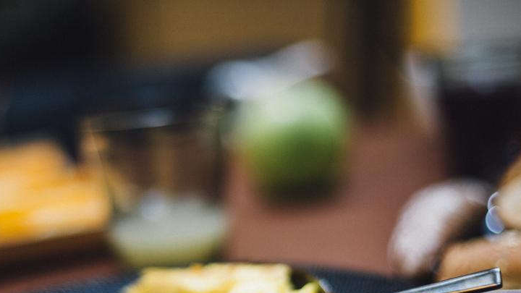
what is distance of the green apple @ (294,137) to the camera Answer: 74.8 cm
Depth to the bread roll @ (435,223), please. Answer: 56.8 cm
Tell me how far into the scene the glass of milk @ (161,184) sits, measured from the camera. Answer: 63.3 cm
